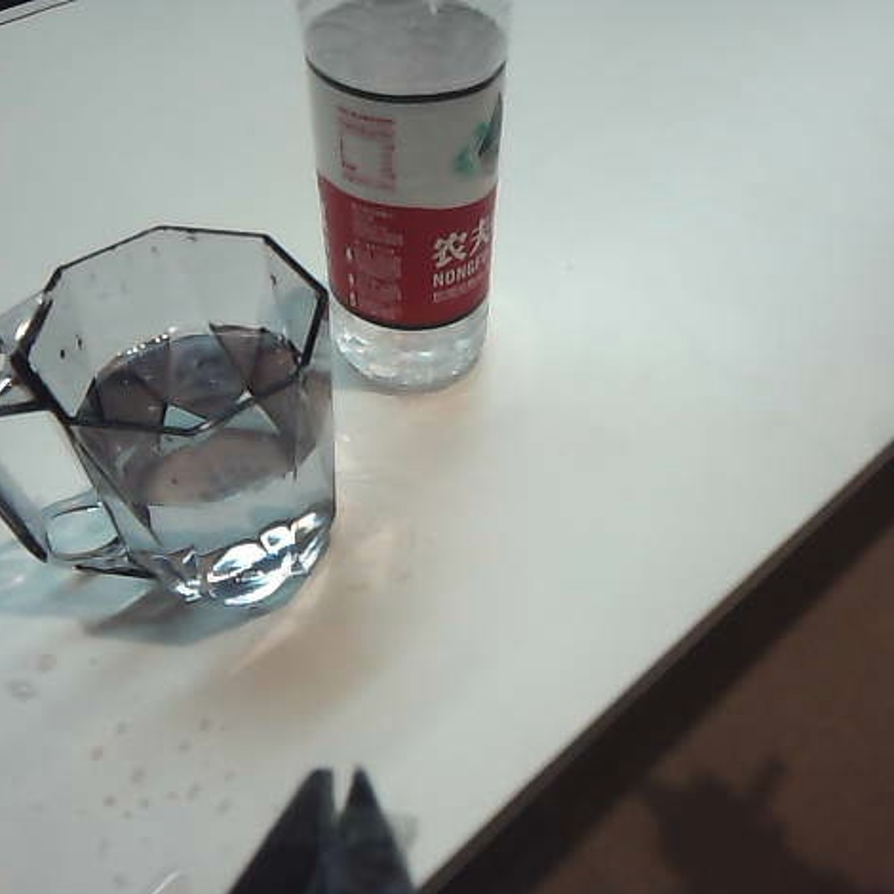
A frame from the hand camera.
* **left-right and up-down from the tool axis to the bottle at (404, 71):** 0.1 in to the right; 2.2 in up
